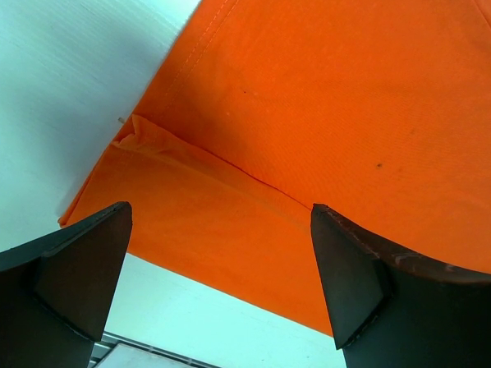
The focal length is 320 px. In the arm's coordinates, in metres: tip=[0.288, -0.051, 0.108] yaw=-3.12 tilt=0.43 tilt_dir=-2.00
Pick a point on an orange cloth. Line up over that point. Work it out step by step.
Orange cloth: at (344, 92)
Spot straight below the gripper: (198, 133)
Offset right in the image ≈ 0.107 m
Offset up in the image ≈ 0.026 m
Image right, in the arm's axes = (cos(yaw), sin(yaw)) = (cos(-3.12), sin(-3.12)) = (-1.000, -0.022)
Image up, in the arm's axes = (-sin(yaw), cos(yaw)) = (0.022, -1.000)
Move = offset right * image right + offset up * image up = 0.107 * (-1.000, -0.022) + 0.026 * (0.022, -1.000) = (-0.106, -0.028) m
Target = tip + move = (0.288, -0.051) + (-0.106, -0.028) = (0.182, -0.079) m
Distance to move = sqrt((-0.106)^2 + (-0.028)^2) = 0.110 m
Lined up to begin with (within 0.02 m)? 0.110 >= 0.02, so no
